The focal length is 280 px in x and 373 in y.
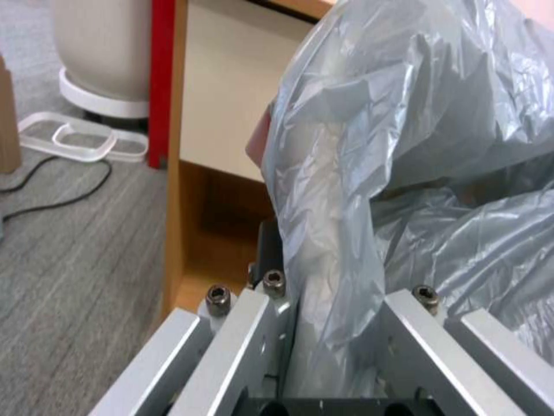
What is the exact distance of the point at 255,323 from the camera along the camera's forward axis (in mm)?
80

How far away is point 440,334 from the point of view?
0.074m

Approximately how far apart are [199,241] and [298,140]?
0.504 meters

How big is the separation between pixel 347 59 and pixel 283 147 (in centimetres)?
3.6

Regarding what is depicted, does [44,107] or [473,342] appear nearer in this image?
[473,342]

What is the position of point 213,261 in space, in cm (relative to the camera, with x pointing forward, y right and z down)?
(55.4, -12.8, 7.8)

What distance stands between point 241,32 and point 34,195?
0.650 m

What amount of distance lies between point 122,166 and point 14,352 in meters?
0.495

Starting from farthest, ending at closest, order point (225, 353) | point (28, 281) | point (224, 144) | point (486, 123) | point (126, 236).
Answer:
point (126, 236), point (28, 281), point (224, 144), point (486, 123), point (225, 353)

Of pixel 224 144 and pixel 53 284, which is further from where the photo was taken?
pixel 53 284

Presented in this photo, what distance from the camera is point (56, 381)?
40.3 centimetres

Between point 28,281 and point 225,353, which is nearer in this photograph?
point 225,353

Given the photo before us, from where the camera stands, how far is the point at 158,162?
87.8 centimetres

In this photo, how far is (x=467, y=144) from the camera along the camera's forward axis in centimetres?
12.4

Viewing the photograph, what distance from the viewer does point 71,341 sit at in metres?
0.448

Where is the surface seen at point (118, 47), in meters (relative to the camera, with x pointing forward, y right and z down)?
(0.839, -0.479, -0.360)

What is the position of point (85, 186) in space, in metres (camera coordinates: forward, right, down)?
(0.721, -0.497, -0.041)

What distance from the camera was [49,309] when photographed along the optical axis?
47.4 cm

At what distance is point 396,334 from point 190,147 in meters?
0.303

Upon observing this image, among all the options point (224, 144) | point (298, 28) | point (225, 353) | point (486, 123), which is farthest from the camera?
point (224, 144)

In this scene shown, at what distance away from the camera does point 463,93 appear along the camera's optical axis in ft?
0.371

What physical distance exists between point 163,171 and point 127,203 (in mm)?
170

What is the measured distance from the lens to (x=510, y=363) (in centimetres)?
6.7
